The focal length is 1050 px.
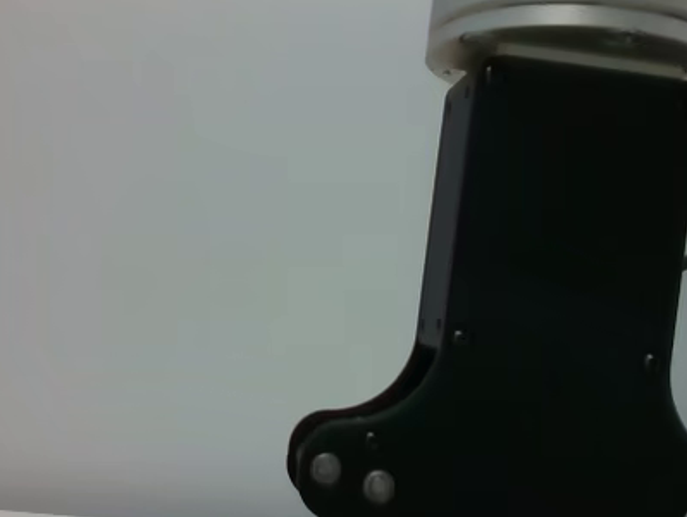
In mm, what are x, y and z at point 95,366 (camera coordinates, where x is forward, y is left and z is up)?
(809, 194, -84)

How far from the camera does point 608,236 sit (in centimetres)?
18.5

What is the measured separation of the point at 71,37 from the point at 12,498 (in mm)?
365

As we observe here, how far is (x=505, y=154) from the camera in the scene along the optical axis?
184 millimetres

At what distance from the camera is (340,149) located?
0.778 meters

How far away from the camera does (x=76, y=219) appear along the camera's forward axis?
0.794 m

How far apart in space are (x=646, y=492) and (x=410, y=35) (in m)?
0.614

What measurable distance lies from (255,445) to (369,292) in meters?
0.151

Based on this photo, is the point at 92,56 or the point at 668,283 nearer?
the point at 668,283

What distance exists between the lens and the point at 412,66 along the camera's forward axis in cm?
76.9

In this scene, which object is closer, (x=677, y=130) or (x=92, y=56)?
(x=677, y=130)

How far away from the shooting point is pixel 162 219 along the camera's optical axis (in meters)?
0.791

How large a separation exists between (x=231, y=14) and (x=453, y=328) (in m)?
0.623

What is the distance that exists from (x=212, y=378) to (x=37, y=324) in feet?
0.472

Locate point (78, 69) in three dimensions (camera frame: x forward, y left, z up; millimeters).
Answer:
(779, 196, 140)

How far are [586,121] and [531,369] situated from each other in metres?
0.043

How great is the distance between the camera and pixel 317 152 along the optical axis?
0.779 meters

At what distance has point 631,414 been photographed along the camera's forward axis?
0.609ft

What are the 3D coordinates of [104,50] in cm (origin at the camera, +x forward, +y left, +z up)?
(77.7, 17.6, 15.3)

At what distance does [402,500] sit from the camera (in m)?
0.184

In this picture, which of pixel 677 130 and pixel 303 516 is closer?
pixel 677 130
